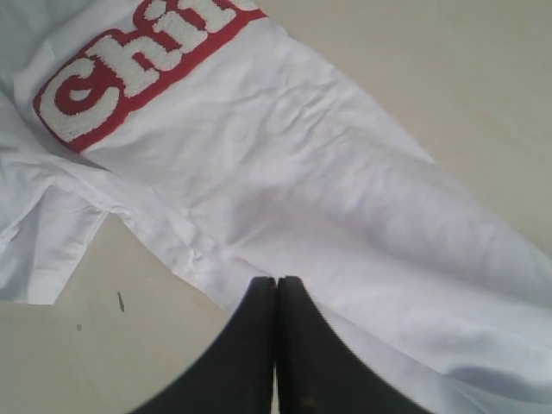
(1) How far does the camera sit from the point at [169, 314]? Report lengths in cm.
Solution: Approximately 29.5cm.
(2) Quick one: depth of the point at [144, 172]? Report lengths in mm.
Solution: Roughly 314mm from the viewpoint.
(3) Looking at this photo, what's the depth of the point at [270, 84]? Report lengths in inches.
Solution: Approximately 13.3in.
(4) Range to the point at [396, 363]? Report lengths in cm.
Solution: It's roughly 26.1cm from the lens.
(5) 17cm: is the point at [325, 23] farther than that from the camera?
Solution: yes
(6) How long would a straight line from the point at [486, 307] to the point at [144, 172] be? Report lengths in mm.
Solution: Around 246mm.
